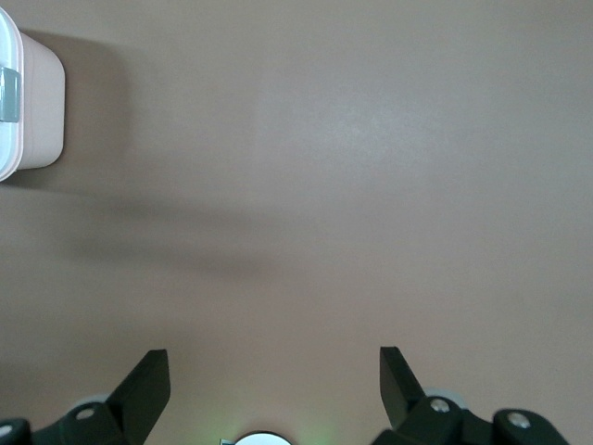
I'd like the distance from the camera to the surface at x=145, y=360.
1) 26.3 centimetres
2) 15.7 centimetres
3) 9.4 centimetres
2
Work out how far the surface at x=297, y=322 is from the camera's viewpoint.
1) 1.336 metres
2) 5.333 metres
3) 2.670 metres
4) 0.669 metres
4
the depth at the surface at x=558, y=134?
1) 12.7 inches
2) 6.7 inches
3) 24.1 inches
3
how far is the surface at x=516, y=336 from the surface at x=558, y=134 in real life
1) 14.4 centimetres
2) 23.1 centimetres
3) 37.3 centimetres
3
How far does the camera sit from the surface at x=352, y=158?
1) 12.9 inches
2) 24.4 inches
2
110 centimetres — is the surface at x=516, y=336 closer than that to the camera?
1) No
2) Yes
2
